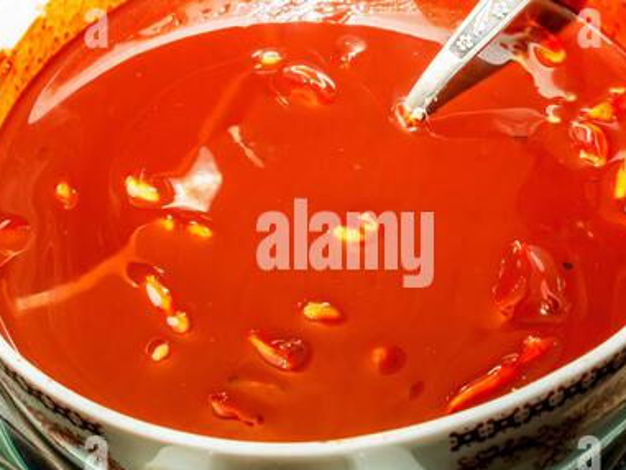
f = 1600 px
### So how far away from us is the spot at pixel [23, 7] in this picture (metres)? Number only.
0.30

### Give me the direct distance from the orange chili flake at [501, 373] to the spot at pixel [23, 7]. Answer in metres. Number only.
0.12

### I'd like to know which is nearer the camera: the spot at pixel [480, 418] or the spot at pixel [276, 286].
spot at pixel [480, 418]

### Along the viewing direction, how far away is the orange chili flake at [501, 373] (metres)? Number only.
0.24

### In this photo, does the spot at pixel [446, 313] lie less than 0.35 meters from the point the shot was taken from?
Yes.

